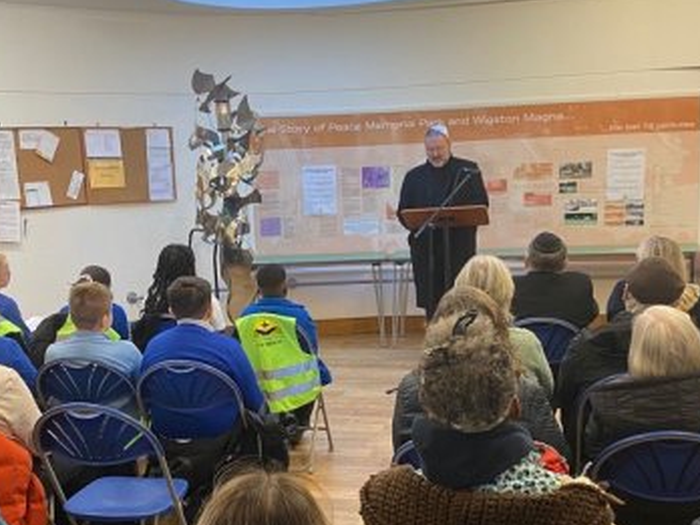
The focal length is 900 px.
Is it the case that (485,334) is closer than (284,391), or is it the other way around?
(485,334)

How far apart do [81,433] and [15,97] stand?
546cm

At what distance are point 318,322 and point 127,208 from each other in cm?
214

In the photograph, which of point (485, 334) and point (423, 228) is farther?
point (423, 228)

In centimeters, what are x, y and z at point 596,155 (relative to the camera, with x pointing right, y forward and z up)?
(227, 851, 97)

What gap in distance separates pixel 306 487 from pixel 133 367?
273 cm

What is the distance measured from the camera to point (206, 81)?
24.8ft

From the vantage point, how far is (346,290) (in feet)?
29.3

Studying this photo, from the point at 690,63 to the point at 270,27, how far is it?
383 cm

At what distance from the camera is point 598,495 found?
1715mm

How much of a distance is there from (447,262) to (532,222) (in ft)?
6.45

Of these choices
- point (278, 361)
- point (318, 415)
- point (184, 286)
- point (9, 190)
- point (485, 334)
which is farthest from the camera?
point (9, 190)

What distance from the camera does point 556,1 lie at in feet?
27.7

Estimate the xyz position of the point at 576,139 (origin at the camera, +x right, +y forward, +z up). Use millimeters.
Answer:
(2086, 8534, 1119)

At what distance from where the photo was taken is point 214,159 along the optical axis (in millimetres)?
7653

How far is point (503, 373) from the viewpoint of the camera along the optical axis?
5.82 ft

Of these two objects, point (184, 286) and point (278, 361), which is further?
point (278, 361)

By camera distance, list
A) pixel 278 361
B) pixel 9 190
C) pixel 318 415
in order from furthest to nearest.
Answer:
pixel 9 190 → pixel 318 415 → pixel 278 361

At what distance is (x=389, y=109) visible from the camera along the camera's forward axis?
8.76 metres

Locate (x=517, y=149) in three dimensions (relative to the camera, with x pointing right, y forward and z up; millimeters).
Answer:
(1569, 8632, 1042)

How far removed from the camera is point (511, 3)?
335 inches

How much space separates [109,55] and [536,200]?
4151 mm

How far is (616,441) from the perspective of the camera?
2742 mm
